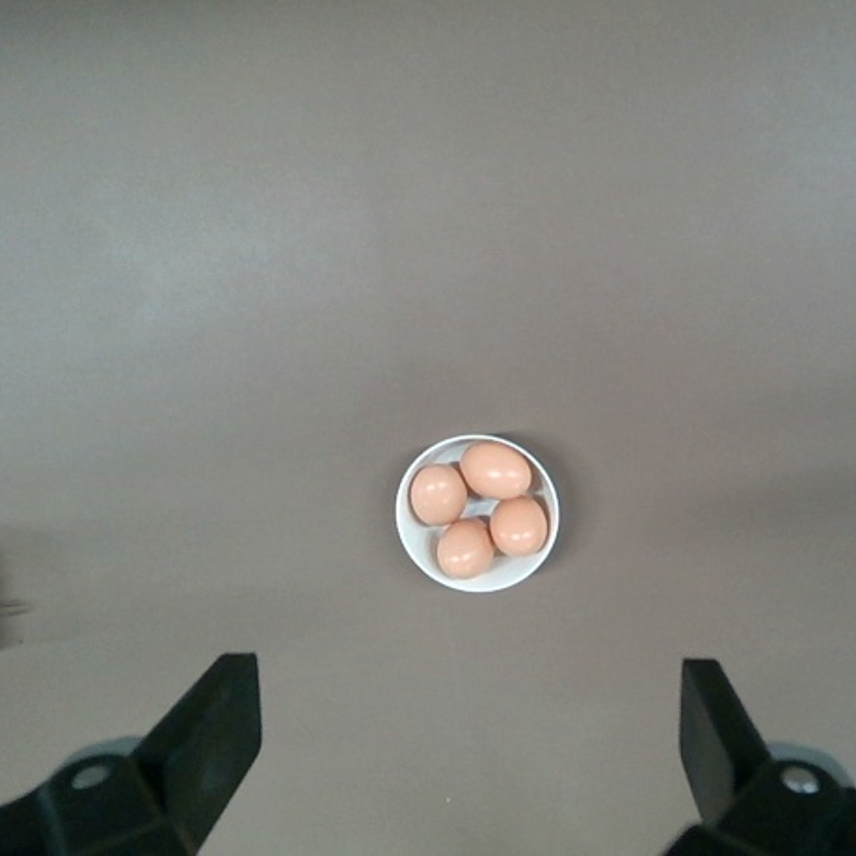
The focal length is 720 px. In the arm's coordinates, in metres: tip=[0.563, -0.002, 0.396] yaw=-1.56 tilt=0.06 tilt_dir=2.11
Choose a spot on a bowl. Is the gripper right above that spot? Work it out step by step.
Bowl: at (477, 512)
Spot straight below the gripper: (529, 415)
Gap right in the picture ≈ -0.040 m
Gap up in the picture ≈ -0.074 m
Picture right, in the arm's axes = (cos(yaw), sin(yaw)) = (cos(-1.56), sin(-1.56)) = (0.011, -1.000)
Picture up, in the arm's axes = (-sin(yaw), cos(yaw)) = (1.000, 0.011)
Move = gap right × picture right + gap up × picture up = -0.040 × (0.011, -1.000) + (-0.074) × (1.000, 0.011) = (-0.074, 0.039) m
New position = tip + move = (0.563, -0.002) + (-0.074, 0.039) = (0.489, 0.037) m
Length of the move = √((-0.074)² + 0.039²) = 0.084 m
Lined up (within 0.02 m)? 0.084 ≥ 0.02, so no
